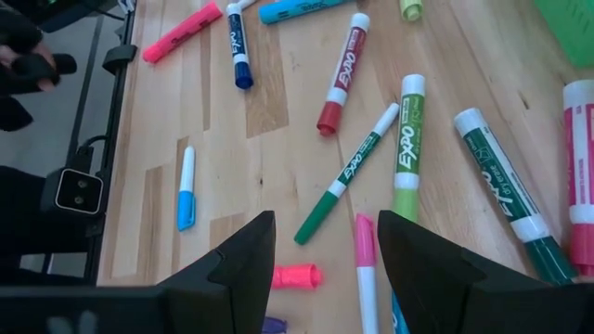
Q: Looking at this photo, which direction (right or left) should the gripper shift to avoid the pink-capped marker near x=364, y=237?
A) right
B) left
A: B
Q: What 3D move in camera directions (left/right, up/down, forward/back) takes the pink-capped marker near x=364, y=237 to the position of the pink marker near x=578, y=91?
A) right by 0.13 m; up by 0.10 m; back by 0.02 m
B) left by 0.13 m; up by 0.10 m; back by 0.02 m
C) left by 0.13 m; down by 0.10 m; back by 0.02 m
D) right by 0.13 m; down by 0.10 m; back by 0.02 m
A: A
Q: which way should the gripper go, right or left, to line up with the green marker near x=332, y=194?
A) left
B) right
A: B
